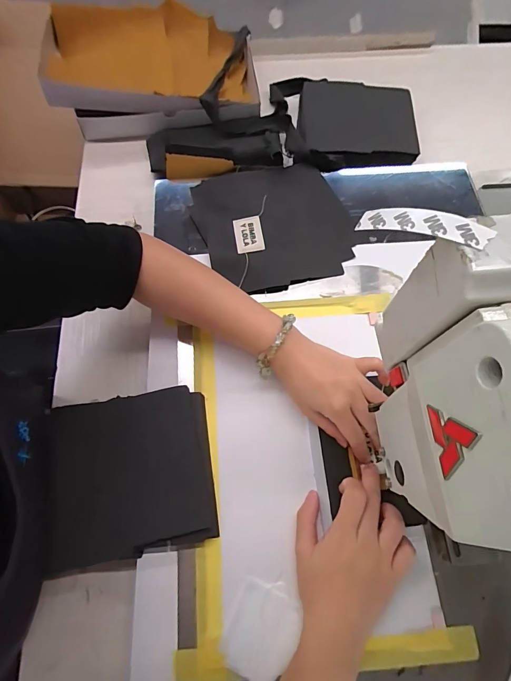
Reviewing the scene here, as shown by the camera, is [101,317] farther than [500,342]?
Yes

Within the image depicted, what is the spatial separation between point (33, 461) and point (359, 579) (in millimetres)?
326

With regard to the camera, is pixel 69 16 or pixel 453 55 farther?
pixel 453 55

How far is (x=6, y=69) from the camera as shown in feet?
2.270

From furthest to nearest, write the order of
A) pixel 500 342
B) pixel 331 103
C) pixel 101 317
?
pixel 331 103
pixel 101 317
pixel 500 342

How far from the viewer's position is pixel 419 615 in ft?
1.060

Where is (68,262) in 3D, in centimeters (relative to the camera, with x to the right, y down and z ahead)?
(-17.5, -7.3, 33.3)

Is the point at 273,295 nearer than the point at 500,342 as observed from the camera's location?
No

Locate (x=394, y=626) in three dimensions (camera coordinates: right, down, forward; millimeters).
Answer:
(125, 257, 319)

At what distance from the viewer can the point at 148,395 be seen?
38.2 cm

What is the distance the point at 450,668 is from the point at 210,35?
33.44 inches

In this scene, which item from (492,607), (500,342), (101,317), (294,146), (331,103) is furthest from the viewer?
(331,103)

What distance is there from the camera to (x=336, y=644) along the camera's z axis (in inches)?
10.96

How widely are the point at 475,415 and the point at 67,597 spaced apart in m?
0.399

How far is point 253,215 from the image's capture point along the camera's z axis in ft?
1.505

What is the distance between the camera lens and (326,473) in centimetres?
36.3

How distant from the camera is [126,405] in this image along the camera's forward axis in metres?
0.383

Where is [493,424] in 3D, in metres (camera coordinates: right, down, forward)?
(0.105, 0.037, 0.157)

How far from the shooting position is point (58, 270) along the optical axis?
0.328m

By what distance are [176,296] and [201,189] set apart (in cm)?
20.8

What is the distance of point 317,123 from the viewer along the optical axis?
0.649 meters

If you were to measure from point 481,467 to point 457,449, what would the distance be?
0.014m

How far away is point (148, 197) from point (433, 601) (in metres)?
0.590
